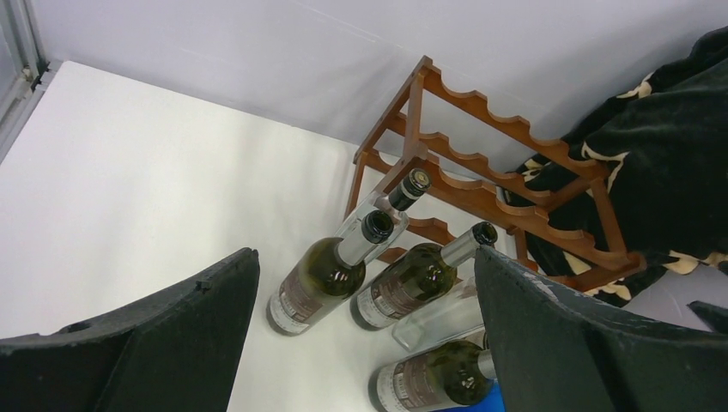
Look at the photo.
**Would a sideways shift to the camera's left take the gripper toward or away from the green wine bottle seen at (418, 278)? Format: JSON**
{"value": "away from"}

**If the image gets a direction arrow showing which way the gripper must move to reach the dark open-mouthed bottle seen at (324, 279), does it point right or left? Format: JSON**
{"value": "left"}

